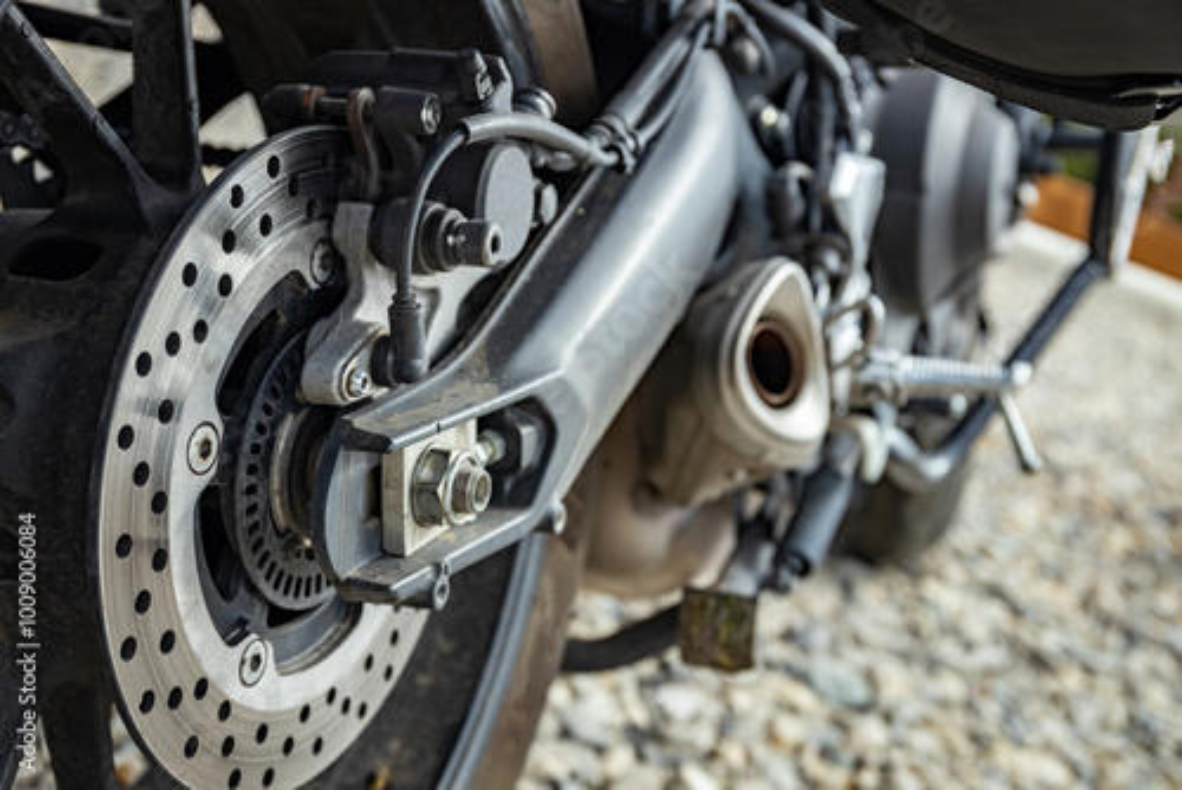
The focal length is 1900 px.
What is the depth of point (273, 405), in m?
0.698
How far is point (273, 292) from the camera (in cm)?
68.8
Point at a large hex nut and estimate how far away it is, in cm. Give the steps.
Location: (431, 486)
Edge pixels: (424, 526), (438, 448)
Span in the image = √((438 - 424)² + (526 - 448)²) = 79 px
True span ≈ 2.9 cm
Depth = focal length × true span / span in the image = 1900 × 2.9 / 79 = 69.7 cm
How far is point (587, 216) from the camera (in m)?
0.788
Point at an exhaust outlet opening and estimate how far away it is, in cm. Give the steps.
Location: (774, 363)
Edge pixels: (764, 320), (783, 405)
Span in the image = √((783 - 764)² + (405 - 320)²) = 87 px
True span ≈ 4.1 cm
Depth = focal length × true span / span in the image = 1900 × 4.1 / 87 = 89.5 cm
